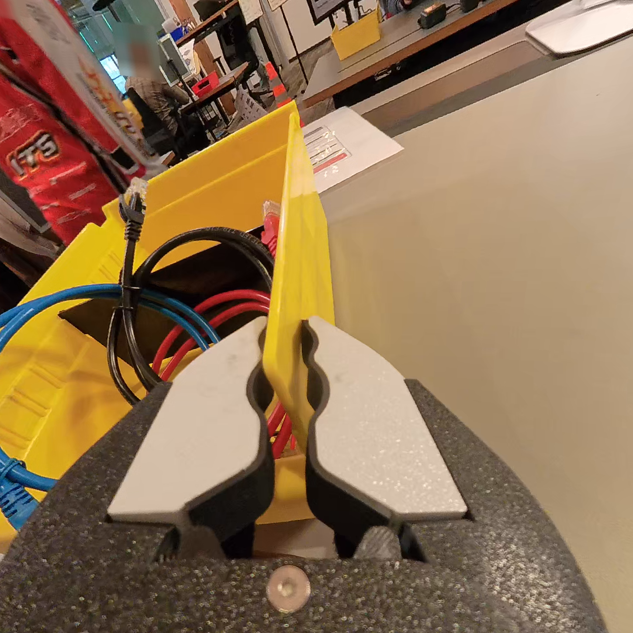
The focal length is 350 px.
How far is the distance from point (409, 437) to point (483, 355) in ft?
0.43

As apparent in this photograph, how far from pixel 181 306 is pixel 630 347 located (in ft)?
0.76

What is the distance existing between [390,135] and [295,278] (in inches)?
14.52

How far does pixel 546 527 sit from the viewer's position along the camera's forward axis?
6.1 cm

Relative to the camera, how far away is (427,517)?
0.06 m

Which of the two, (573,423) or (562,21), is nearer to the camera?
(573,423)

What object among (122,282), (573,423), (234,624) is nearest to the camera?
(234,624)

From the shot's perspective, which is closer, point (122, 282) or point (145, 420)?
point (145, 420)

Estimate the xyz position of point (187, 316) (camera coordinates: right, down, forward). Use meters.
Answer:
(-0.084, 0.001, 0.220)

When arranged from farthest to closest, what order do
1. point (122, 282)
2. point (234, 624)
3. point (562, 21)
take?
point (562, 21) > point (122, 282) > point (234, 624)

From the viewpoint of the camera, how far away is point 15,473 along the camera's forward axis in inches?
5.04

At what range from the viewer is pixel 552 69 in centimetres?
39.1

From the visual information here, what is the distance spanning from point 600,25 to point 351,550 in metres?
0.53

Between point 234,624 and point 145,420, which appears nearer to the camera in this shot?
point 234,624

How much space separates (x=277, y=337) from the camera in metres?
0.11

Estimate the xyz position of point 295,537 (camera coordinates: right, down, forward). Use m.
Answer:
(-0.010, 0.105, 0.156)

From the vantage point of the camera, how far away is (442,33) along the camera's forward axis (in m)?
1.39

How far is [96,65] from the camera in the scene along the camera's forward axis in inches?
24.06

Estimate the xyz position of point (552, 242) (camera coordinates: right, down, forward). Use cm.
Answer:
(14.0, -4.2, 22.7)

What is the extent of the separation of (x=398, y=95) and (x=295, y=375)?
1.762 feet

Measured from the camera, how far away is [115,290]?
0.694 ft

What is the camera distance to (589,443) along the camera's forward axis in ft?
0.47
